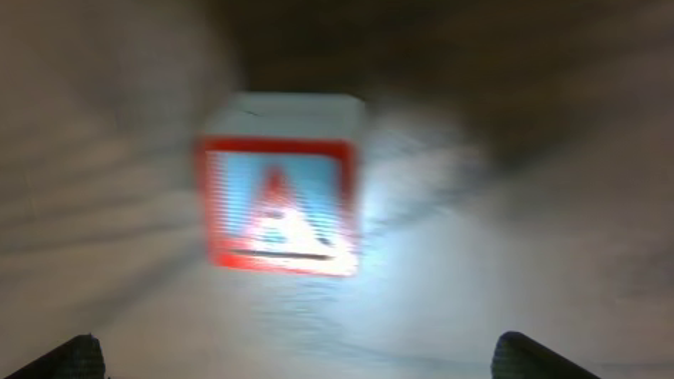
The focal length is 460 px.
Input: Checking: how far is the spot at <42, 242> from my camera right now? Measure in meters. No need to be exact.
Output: The depth is 0.14 m.
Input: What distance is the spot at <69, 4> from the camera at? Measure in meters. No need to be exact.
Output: I'd estimate 0.10 m.
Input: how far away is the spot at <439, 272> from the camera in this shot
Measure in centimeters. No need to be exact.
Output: I'd estimate 13 cm.
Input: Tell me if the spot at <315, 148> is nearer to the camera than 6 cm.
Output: no
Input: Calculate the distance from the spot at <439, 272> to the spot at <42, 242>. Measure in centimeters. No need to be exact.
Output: Close to 12 cm.
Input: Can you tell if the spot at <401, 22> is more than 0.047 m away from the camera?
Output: yes
